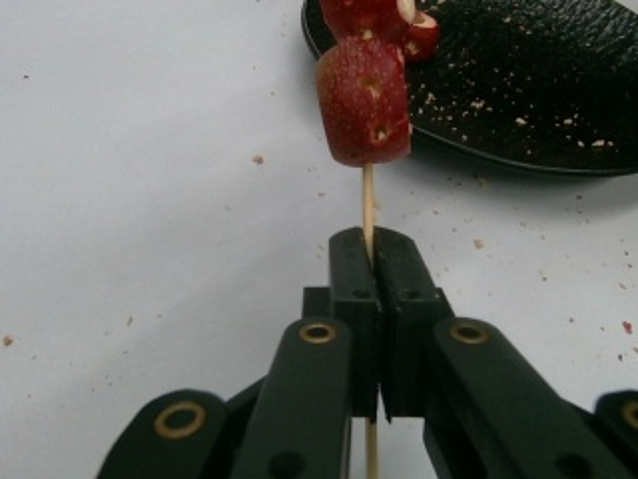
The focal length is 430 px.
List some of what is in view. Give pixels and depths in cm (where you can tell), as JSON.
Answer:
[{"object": "black plate", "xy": [549, 80], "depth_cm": 23.0}, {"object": "thin wooden skewer", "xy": [365, 200]}]

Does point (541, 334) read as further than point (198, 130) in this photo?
No

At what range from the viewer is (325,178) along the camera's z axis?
0.183 metres

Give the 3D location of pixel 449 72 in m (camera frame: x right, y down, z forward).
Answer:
(0.068, -0.087, 0.224)

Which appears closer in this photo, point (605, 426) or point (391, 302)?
point (605, 426)

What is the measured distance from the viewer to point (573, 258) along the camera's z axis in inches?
6.66

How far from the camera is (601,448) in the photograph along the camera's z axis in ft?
0.155

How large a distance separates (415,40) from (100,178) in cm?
16.0

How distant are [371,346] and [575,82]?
0.736ft

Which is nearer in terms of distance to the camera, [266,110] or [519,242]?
[519,242]

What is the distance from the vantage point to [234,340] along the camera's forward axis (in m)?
0.137

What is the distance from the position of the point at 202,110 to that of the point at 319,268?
100mm

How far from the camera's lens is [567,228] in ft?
0.585

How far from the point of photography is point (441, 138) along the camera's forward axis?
16.8 cm

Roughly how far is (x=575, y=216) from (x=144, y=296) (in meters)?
0.174

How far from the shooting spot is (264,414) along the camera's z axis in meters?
0.055

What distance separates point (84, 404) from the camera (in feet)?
0.399

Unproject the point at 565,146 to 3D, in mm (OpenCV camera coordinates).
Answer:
(107, -40, 186)
